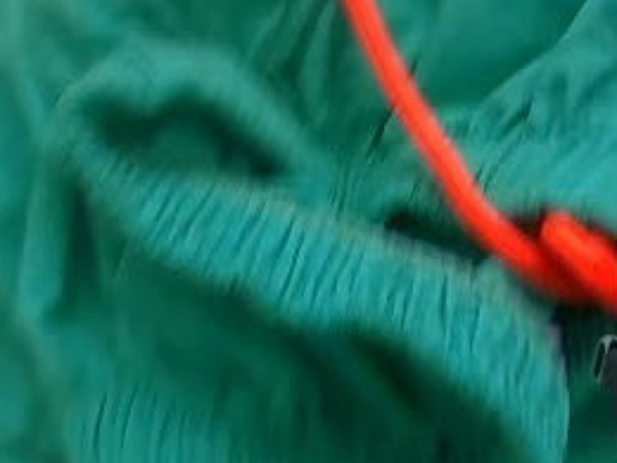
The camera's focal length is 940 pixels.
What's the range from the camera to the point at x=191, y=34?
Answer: That's 16 cm.
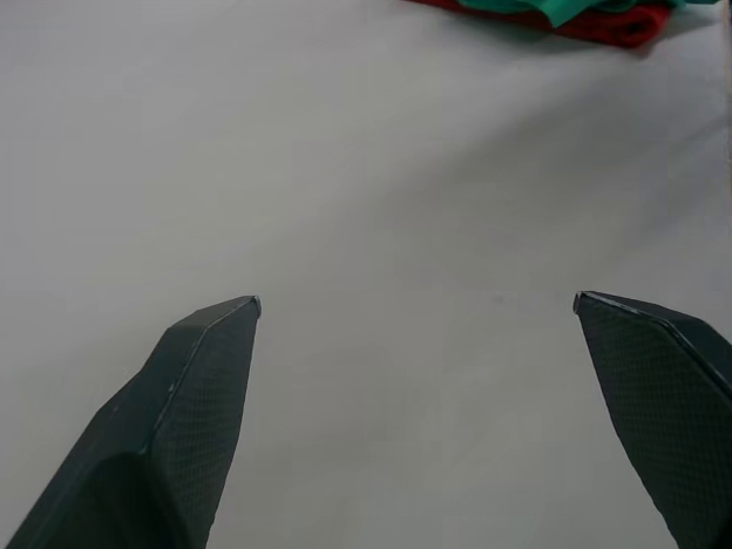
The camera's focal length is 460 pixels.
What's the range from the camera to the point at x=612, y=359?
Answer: That's 9 cm.
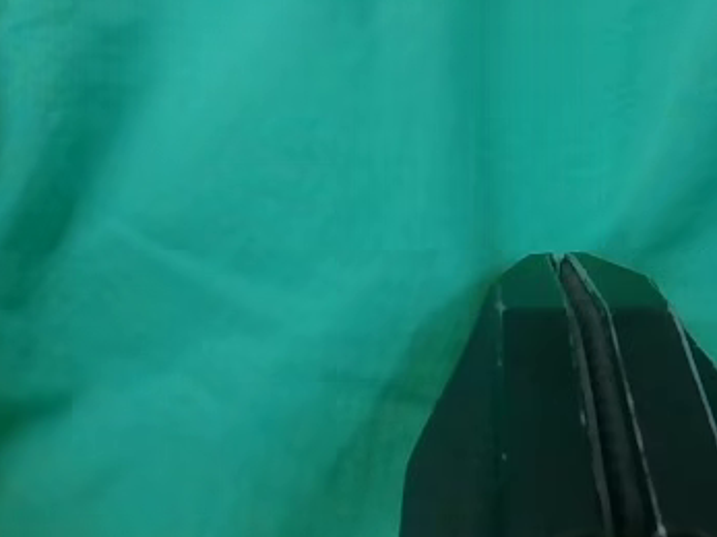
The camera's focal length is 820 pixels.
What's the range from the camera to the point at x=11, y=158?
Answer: That's 11 cm.
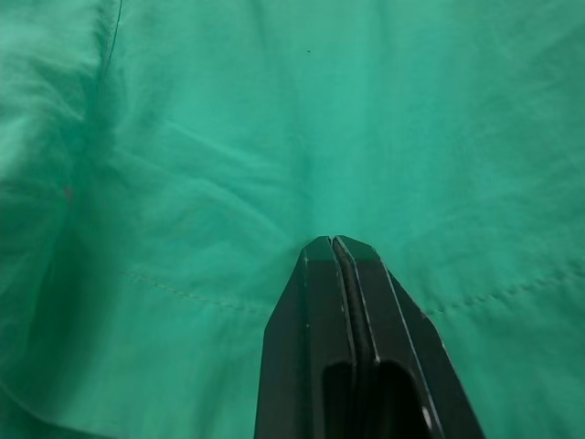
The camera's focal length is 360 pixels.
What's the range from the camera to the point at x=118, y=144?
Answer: That's 11 cm.
